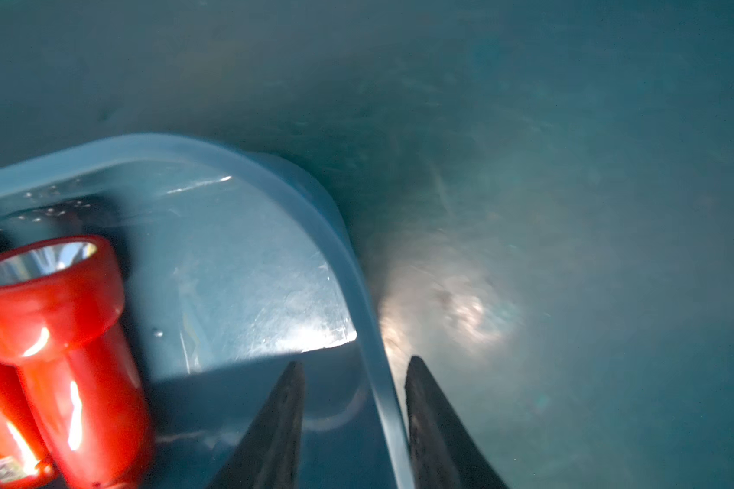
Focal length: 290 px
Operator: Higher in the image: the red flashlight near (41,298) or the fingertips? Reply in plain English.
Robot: The red flashlight near (41,298) is higher in the image.
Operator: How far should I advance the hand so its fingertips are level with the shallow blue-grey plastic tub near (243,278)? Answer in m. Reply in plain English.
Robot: The approach-axis offset between the TCP and the shallow blue-grey plastic tub near (243,278) is 0.051 m.
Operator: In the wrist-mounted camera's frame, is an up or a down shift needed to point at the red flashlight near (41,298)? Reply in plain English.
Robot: In my own camera frame, to point at the red flashlight near (41,298) I have to go up.
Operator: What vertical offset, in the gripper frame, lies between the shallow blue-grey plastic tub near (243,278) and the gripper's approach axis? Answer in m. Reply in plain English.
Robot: In the gripper frame, the vertical correction needed to align with the shallow blue-grey plastic tub near (243,278) is 0.002 m up.
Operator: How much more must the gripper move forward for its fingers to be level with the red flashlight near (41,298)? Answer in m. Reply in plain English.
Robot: The approach depth from the fingertips to the red flashlight near (41,298) is about 0.021 m.
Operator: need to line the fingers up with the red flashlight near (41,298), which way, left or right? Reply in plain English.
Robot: To center on the red flashlight near (41,298), the arm must translate left.
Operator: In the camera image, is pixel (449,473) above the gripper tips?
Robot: No.
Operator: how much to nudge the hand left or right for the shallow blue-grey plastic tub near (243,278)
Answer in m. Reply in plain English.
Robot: The lateral move that lines the hand up with the shallow blue-grey plastic tub near (243,278) is 0.049 m to the left.
